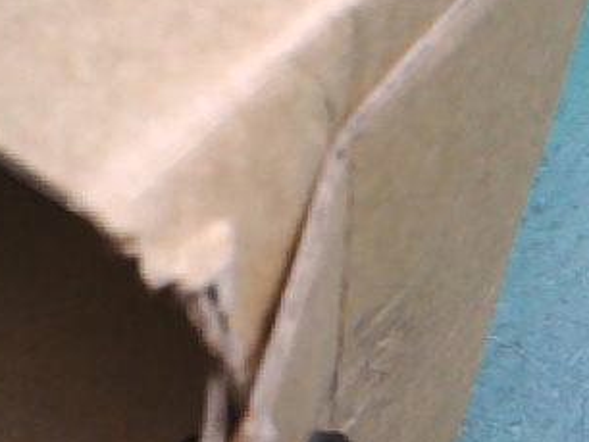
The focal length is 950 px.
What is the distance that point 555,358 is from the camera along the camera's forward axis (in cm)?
27.8

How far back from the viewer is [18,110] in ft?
0.250

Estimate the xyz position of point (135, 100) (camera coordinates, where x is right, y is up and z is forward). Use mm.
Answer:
(-13, 10, 77)

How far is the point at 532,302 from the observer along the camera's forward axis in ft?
0.944

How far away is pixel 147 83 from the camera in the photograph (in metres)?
0.079

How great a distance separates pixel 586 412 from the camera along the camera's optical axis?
0.269m

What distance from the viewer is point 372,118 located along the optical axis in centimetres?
9.6

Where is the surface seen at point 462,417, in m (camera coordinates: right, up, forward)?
(0.045, -0.052, 0.253)

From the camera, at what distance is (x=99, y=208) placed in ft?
0.234

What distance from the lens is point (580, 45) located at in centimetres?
34.1

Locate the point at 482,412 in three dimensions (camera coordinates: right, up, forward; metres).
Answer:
(0.053, -0.054, 0.269)

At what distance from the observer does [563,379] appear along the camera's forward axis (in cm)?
27.4
